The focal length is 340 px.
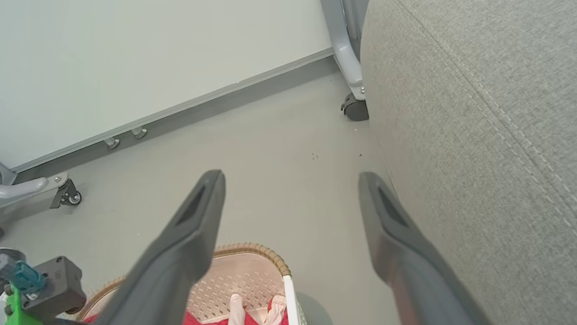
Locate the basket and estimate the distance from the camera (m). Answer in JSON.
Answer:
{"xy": [251, 278], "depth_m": 0.448}

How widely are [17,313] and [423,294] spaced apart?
10.59 inches

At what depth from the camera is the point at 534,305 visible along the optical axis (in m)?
0.166

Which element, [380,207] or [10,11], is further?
[10,11]

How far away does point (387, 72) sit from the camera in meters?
0.331

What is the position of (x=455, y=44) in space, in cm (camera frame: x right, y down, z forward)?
(12.3, -8.8, 24.8)

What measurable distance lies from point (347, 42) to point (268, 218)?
0.426 m

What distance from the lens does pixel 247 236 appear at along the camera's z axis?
600 millimetres

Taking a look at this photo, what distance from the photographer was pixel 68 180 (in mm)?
795

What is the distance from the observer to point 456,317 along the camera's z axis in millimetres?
65

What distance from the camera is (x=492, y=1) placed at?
0.244 meters

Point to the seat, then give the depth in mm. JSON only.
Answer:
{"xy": [560, 79], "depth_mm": 182}

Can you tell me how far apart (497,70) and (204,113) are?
0.788 m

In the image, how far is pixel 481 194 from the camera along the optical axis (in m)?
0.201

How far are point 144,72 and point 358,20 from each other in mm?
495

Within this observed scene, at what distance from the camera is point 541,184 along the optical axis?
0.557 feet

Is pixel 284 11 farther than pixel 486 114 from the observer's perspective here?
Yes

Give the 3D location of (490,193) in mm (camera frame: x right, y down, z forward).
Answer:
(116, 17, 196)

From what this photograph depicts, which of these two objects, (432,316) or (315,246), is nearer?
(432,316)
